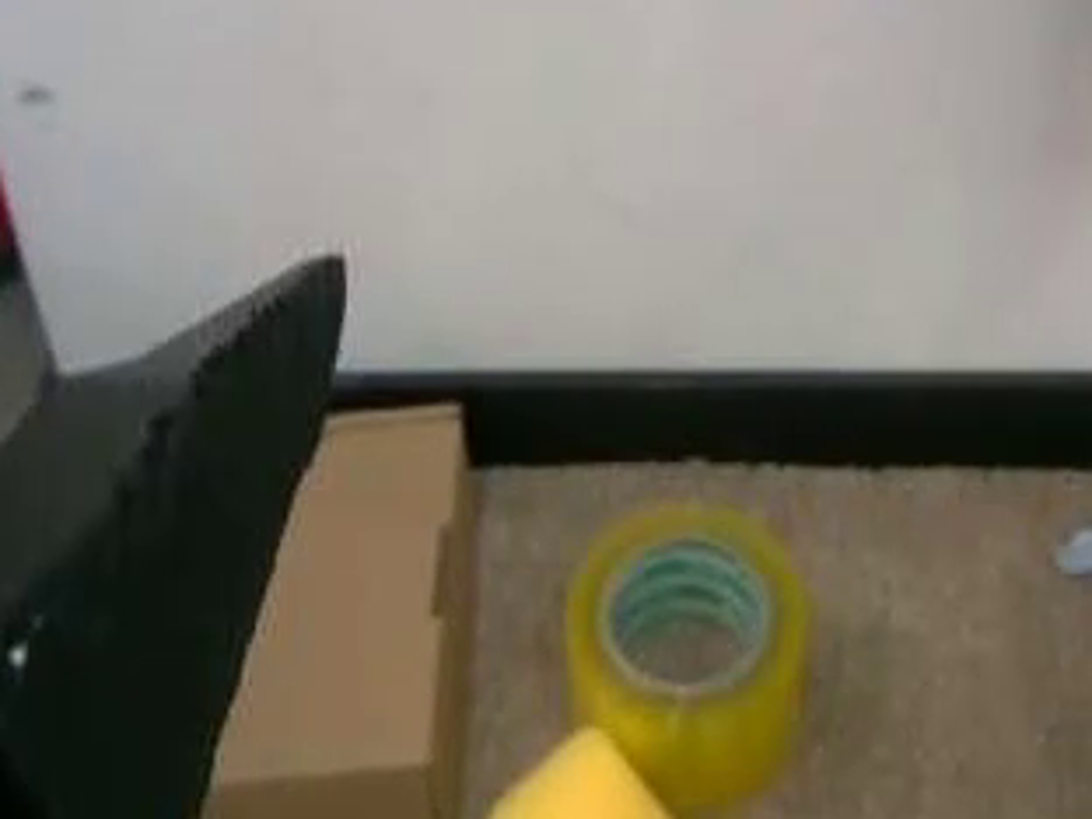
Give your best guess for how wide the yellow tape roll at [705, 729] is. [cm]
11.5
